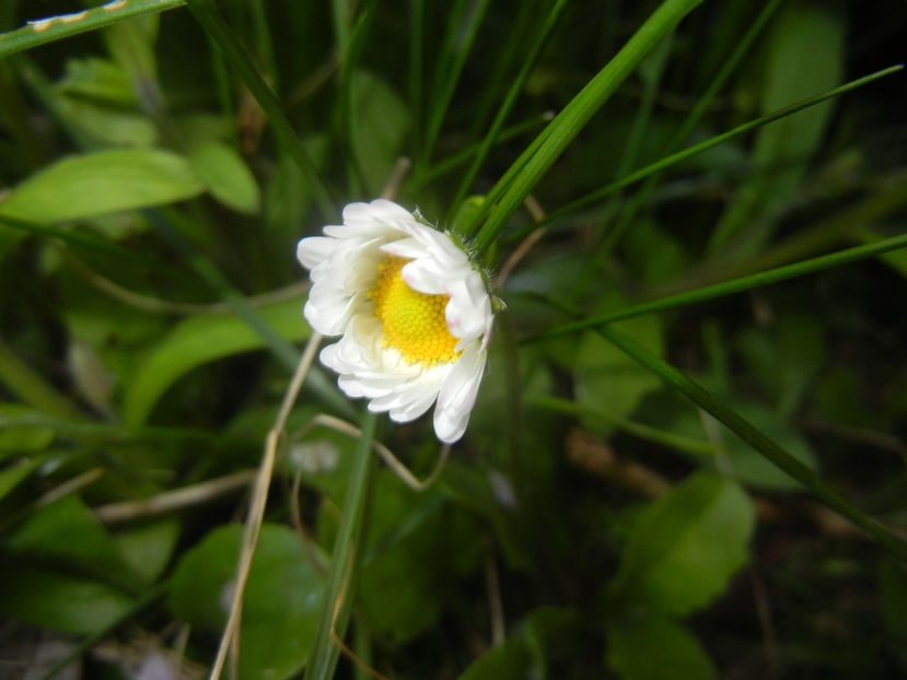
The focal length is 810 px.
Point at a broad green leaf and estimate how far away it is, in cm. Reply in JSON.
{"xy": [202, 350], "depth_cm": 7.2}
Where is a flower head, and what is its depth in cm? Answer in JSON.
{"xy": [399, 315], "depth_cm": 5.7}
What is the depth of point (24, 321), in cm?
9.1
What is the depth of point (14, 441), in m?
0.070
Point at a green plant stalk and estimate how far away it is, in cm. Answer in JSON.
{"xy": [713, 143], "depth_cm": 5.3}
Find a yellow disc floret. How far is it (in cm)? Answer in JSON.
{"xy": [411, 317], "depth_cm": 5.7}
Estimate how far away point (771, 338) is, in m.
0.098
